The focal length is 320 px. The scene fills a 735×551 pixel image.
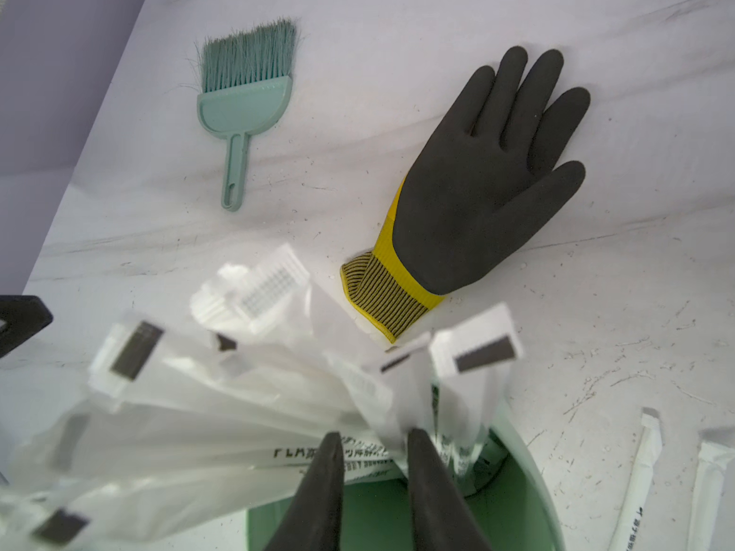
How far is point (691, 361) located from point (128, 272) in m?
0.518

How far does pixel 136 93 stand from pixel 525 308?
1.699ft

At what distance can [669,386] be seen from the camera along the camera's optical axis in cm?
20.5

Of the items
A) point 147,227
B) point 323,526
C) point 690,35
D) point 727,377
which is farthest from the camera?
point 147,227

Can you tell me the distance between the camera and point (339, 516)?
80mm

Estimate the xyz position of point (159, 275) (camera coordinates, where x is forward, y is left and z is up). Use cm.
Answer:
(35.9, 23.1, 0.1)

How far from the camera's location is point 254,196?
1.088ft

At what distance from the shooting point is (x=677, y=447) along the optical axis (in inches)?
7.90

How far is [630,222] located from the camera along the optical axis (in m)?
0.223

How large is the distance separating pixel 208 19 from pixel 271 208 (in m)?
0.263

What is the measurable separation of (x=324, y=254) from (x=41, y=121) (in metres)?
0.425

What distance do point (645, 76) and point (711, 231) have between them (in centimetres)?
11.6

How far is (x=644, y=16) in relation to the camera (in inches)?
9.30

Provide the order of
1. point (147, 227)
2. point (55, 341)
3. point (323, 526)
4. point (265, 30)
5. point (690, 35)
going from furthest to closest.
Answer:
point (55, 341), point (147, 227), point (265, 30), point (690, 35), point (323, 526)

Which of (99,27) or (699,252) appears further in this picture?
(99,27)

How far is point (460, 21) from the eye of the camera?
0.931ft

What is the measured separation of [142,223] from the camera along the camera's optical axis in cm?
37.8

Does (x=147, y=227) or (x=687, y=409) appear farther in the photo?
(x=147, y=227)

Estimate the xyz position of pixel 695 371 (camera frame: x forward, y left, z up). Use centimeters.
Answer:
(20.2, -21.1, -5.8)

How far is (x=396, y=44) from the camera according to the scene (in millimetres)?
301

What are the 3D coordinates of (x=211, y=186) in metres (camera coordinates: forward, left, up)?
(0.352, 0.171, 0.092)

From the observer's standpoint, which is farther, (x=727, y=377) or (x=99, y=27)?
(x=99, y=27)

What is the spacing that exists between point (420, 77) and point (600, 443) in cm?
30.5
